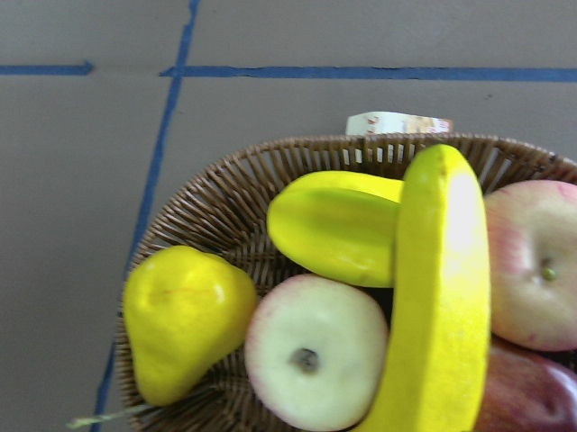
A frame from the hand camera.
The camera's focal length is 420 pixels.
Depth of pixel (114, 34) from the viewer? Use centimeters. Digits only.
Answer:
36.8
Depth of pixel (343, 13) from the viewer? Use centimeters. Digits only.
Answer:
32.5
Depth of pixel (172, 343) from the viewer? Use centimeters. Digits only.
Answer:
21.0
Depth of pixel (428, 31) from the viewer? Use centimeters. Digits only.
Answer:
30.7
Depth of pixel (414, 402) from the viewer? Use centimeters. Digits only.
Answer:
15.7
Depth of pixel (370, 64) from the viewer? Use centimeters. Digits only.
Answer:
31.1
